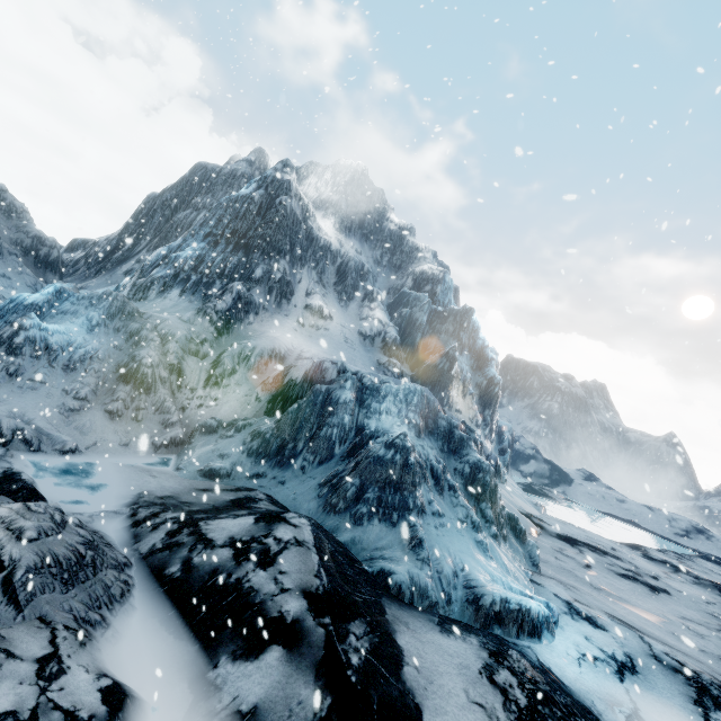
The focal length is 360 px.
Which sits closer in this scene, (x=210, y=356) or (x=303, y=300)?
(x=210, y=356)

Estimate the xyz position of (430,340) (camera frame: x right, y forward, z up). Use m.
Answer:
(6.08, 31.11, 1.70)

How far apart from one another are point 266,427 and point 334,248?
934 inches

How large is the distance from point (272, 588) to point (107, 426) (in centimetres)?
879

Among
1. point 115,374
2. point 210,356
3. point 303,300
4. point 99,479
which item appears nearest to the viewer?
point 99,479

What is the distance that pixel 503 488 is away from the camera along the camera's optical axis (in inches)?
949

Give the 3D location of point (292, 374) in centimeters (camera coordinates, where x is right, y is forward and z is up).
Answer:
(-280, 1482, -58)

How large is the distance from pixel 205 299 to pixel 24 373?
12.0 meters

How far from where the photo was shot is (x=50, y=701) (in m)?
3.67

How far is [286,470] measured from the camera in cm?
1205

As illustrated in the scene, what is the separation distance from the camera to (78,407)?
11289 mm

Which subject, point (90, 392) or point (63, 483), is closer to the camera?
point (63, 483)

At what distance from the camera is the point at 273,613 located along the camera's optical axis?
18.5 ft

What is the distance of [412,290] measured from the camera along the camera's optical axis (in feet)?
116

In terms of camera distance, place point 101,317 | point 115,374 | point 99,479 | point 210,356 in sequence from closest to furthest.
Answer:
point 99,479 → point 115,374 → point 101,317 → point 210,356

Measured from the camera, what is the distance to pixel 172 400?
1385 cm

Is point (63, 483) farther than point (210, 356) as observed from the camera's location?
No

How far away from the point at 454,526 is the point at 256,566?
7034 millimetres

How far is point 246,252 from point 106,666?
77.6 ft

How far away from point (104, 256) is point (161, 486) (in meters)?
32.5

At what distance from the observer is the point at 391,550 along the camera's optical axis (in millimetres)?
9398

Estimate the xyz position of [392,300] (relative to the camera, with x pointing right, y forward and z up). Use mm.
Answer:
(3048, 34219, 5721)

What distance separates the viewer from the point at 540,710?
5.51m
